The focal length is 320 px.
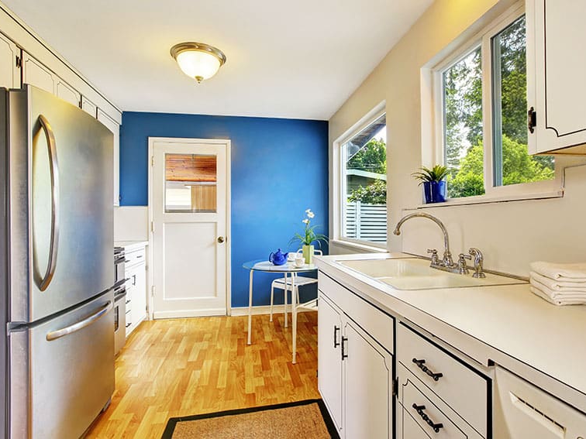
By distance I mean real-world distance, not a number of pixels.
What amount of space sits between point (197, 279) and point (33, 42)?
2.57m

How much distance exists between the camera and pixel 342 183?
3748 mm

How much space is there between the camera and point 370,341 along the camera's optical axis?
1.23m

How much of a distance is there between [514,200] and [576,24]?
67 centimetres

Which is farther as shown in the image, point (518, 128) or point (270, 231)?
point (270, 231)

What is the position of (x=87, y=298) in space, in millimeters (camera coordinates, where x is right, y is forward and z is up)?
(-1070, 1728, -414)

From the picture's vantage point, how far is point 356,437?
4.44 feet

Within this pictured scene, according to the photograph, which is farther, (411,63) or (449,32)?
(411,63)

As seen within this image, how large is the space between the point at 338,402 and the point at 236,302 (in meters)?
2.48

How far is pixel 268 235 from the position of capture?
13.0ft

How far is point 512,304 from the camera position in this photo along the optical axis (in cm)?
87

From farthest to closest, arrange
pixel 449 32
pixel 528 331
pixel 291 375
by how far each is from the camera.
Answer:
pixel 291 375, pixel 449 32, pixel 528 331

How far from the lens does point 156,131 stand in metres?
3.80

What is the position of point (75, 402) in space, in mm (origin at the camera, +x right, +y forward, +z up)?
(-1066, 1625, -903)

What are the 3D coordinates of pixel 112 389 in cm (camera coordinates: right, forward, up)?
(-112, 205, -106)

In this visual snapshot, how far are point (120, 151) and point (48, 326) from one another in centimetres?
275

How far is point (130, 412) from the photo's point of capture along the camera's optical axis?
1.98 metres

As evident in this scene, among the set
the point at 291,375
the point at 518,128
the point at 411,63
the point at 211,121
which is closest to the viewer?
the point at 518,128

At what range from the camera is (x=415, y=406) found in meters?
0.91

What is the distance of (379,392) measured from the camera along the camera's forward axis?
3.75 ft

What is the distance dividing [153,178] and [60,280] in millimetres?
2462

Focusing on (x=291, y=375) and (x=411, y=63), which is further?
(x=291, y=375)

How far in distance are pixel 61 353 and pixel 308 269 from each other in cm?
175
